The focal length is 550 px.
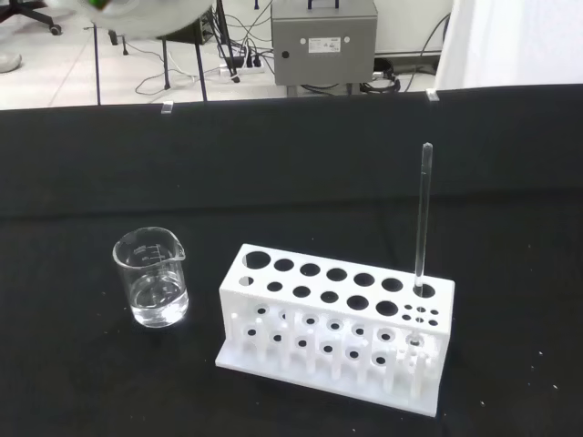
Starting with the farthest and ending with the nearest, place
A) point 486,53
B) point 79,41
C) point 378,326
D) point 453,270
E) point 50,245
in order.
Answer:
point 79,41, point 486,53, point 50,245, point 453,270, point 378,326

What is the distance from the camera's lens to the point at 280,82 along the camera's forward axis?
2514 mm

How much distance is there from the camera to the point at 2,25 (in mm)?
3478

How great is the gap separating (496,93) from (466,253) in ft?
1.546

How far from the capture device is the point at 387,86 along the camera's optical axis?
8.782 ft

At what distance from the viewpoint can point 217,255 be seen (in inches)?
28.72

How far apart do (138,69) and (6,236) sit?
2329 mm

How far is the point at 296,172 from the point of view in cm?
87.3

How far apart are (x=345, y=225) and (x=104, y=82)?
7.823ft

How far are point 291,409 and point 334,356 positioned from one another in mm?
67

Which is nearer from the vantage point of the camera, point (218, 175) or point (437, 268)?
point (437, 268)

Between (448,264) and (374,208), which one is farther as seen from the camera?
(374,208)

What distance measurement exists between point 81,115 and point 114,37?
2.406 meters

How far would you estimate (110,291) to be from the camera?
0.683 meters

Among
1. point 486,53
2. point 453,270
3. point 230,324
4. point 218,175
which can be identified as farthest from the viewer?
point 486,53

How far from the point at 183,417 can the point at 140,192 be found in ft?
1.290

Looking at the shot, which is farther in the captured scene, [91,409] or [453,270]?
[453,270]

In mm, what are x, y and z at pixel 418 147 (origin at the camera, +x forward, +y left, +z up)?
(919, -205, 118)

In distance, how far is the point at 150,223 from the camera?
30.87 inches

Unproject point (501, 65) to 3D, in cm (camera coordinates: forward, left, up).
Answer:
(153.7, -56.7, 42.4)

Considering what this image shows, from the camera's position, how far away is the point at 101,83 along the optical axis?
280.1cm

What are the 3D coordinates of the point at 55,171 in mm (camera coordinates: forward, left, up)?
(889, 378, 76)

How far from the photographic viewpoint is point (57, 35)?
3.325m
